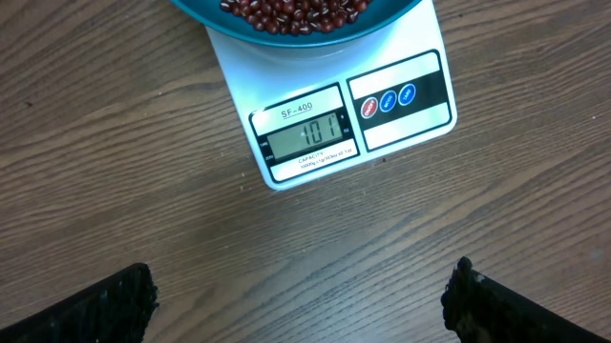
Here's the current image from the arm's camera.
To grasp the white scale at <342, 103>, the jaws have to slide right.
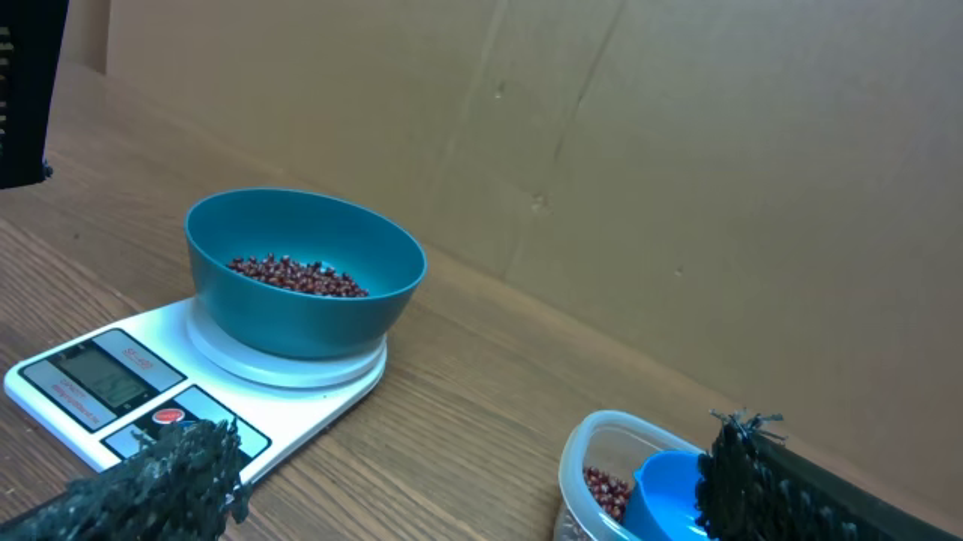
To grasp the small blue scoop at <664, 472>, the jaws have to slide right.
